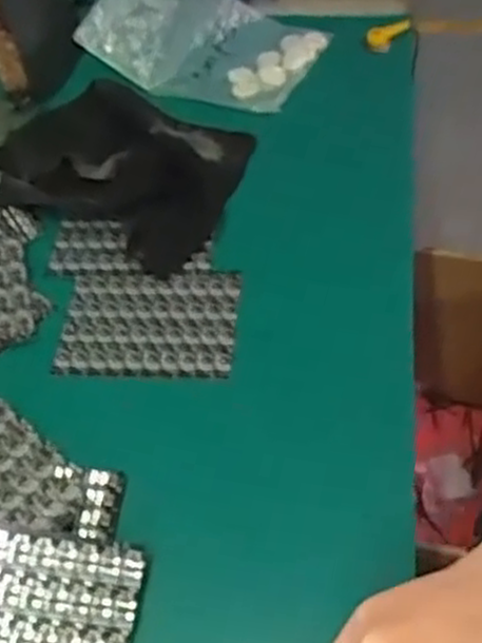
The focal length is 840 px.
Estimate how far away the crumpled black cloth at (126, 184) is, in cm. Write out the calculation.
Endpoints: (8, 134), (215, 228)
Real size ≈ 16.5 cm
Size in the image = √((215 − 8)² + (228 − 134)²) = 227 px
Distance = focal length × real size / size in the image = 840 × 16.5 / 227 = 61.1 cm
